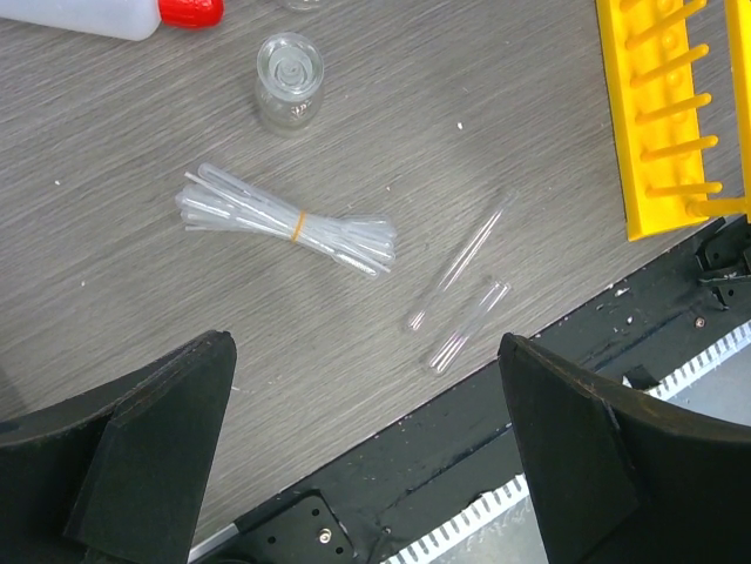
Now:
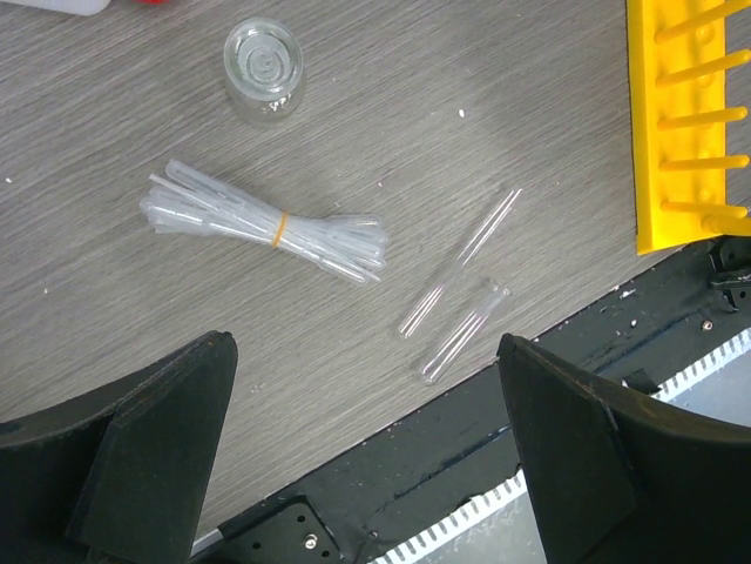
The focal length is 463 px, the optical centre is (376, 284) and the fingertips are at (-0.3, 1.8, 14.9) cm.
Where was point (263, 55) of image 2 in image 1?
[290, 63]
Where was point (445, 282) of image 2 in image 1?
[450, 279]
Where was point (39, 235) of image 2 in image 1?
[80, 232]
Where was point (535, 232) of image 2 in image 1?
[532, 233]
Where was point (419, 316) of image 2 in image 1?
[426, 311]
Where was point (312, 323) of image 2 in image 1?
[327, 317]
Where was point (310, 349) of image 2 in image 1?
[324, 342]
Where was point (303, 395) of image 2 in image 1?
[317, 387]
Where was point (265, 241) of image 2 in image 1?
[286, 236]
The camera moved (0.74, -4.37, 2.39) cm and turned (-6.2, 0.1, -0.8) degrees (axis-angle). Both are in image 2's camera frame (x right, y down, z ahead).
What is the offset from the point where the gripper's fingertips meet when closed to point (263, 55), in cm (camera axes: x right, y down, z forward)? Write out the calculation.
Same point in image 1: (290, 63)
Lens distortion: small
With the camera's turn undone = (290, 63) rotated by (6.2, -0.1, 0.8) degrees = (288, -4)
Disparity in y = -4 - 55 = -59 px
Pixels from centre = -4 - 284 = -288 px
Depth = (focal length * move down - pixels from centre * move ahead) / disparity = (463 * (-4.37) - (-288) * 2.39) / (-59) = (-2023.31 - (-688.32)) / (-59) = -1334.99 / (-59) = 22.6 cm
Right of the camera = (x - centre x) * depth / focal length = (263 - 376) * 22.6 / 463 = -5.5 cm
Down from the camera = (y - centre y) * depth / focal length = (55 - 284) * 22.6 / 463 = -11.2 cm
Offset = (right, down, depth) - fingertips = (-5.5, -11.2, 22.6) - (-0.3, 1.8, 14.9) = (-5.2, -13.0, 7.7) cm
Would the fingertips close on that exact spot? no
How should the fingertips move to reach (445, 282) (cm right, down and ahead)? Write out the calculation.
Same point in image 1: (450, 279)
Lens distortion: small
With the camera's turn undone = (450, 279) rotated by (6.2, -0.1, 0.8) degrees = (450, 230)
Disparity in y = 230 - 282 = -52 px
Pixels from centre = 230 - 284 = -54 px
Depth = (focal length * move down - pixels from centre * move ahead) / disparity = (463 * (-4.37) - (-54) * 2.39) / (-52) = (-2023.31 - (-129.06)) / (-52) = -1894.25 / (-52) = 36.4 cm
Right of the camera = (x - centre x) * depth / focal length = (445 - 376) * 36.4 / 463 = 5.4 cm
Down from the camera = (y - centre y) * depth / focal length = (282 - 284) * 36.4 / 463 = -0.2 cm
Offset = (right, down, depth) - fingertips = (5.4, -0.2, 36.4) - (-0.3, 1.8, 14.9) = (5.7, -2.0, 21.5) cm
Would the fingertips close on that exact spot? no
